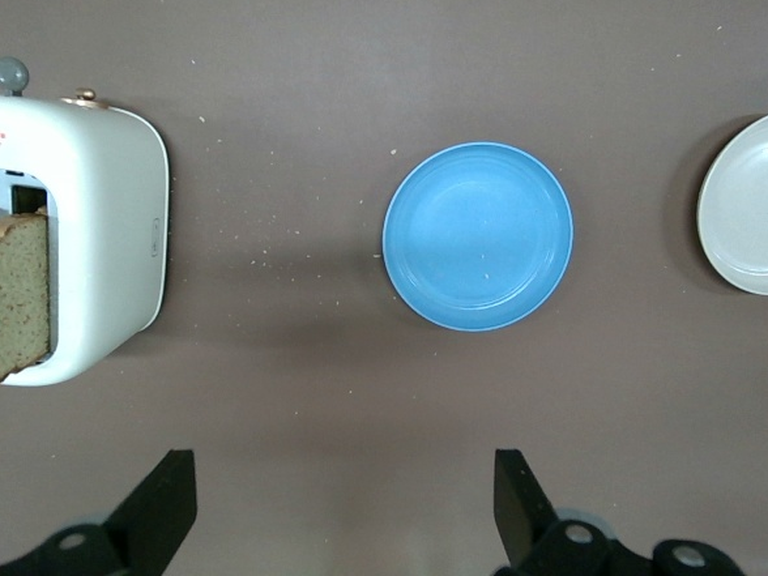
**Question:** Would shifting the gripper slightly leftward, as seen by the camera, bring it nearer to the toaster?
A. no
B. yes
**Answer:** B

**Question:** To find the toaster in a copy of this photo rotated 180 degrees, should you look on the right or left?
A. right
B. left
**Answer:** A

